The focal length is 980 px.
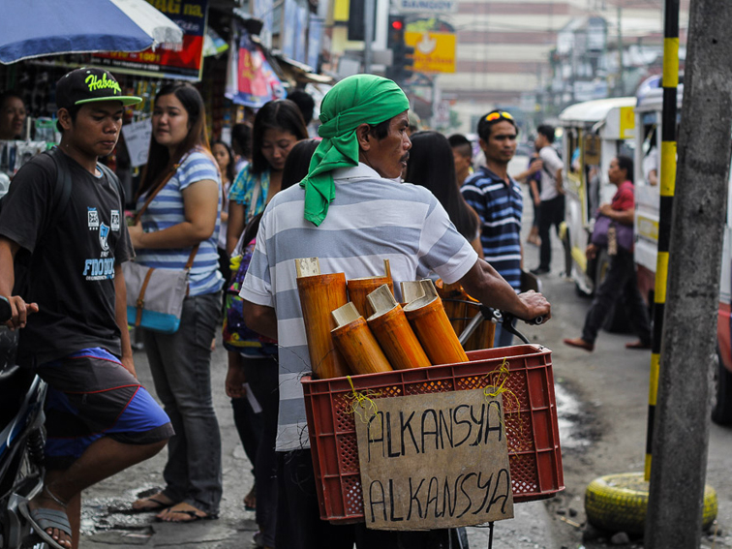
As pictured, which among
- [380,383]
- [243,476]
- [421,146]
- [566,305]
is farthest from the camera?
[566,305]

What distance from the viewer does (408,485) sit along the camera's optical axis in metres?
2.41

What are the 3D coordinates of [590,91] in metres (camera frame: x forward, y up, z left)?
(62.78, 11.71, -14.35)

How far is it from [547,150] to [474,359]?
1335 cm

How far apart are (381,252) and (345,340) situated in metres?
0.39

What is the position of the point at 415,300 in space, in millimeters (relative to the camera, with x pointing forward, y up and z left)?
(2553, -68, -130)

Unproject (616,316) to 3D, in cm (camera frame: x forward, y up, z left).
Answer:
(1119, -48, -286)

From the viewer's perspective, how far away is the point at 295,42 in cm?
2126

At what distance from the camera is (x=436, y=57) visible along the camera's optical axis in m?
40.9

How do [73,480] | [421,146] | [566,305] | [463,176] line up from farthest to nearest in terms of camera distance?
1. [566,305]
2. [463,176]
3. [421,146]
4. [73,480]

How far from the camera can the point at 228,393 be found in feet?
15.3

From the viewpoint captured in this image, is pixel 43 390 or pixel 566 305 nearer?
pixel 43 390

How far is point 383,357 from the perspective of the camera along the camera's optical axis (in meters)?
2.45

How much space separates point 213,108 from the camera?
12.2 metres

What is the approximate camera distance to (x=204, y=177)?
15.6 ft

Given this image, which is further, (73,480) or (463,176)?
(463,176)

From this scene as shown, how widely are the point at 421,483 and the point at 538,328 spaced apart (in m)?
9.18

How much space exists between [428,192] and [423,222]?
0.11 meters

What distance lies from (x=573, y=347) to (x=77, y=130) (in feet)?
24.0

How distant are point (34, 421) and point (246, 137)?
6.23m

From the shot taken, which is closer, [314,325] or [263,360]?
[314,325]

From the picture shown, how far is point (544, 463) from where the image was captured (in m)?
2.47

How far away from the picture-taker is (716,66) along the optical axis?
13.3ft
